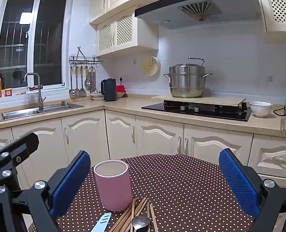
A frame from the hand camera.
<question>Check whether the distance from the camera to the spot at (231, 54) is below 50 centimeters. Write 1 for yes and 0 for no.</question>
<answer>0</answer>
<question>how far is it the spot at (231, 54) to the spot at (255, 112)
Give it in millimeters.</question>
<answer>About 611 millimeters</answer>
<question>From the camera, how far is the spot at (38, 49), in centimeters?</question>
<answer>About 142.9 centimeters</answer>
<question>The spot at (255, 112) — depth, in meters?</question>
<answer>About 0.772 meters</answer>
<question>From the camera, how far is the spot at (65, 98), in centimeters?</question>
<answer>About 171.2 centimeters</answer>
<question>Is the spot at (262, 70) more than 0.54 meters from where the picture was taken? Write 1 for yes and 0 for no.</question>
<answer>1</answer>
